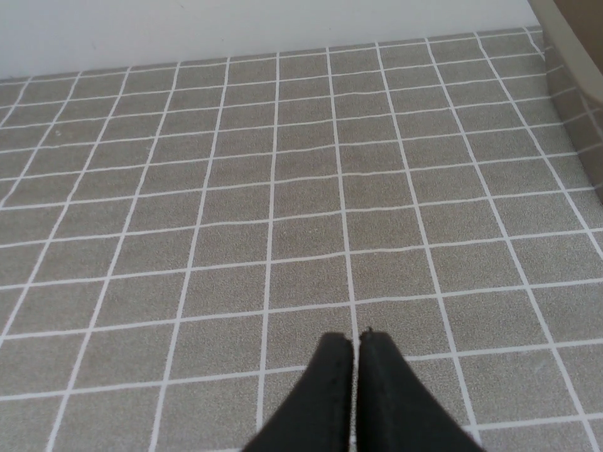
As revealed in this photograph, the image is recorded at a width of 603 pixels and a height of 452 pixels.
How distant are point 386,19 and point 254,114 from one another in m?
0.172

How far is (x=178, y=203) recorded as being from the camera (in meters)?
0.396

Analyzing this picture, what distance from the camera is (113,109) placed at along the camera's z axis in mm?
510

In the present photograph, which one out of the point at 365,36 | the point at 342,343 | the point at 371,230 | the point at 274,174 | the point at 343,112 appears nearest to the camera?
the point at 342,343

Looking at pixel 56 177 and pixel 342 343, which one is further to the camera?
pixel 56 177

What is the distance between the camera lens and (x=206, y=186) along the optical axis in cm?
40.7

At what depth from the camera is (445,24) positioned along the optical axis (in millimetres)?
544

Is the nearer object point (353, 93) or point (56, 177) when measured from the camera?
point (56, 177)

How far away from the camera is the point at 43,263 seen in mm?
365

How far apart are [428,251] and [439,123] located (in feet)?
0.474

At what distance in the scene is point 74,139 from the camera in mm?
478

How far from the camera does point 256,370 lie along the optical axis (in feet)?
0.927

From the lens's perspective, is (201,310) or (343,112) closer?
(201,310)

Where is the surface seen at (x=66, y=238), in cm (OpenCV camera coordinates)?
(-15.1, 0.8, 38.1)

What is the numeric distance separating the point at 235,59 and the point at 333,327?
1.149ft

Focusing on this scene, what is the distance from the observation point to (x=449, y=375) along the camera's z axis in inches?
10.49

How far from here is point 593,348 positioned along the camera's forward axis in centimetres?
26.7

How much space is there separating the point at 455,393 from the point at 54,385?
196mm

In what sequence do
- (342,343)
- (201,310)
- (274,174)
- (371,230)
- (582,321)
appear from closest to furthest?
(342,343), (582,321), (201,310), (371,230), (274,174)

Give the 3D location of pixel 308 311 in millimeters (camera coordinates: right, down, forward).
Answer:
(4, 46, 307)

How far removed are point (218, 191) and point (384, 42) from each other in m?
0.260

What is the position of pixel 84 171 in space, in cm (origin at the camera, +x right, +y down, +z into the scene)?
(-16.1, -4.1, 44.0)

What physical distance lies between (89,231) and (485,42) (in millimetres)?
389
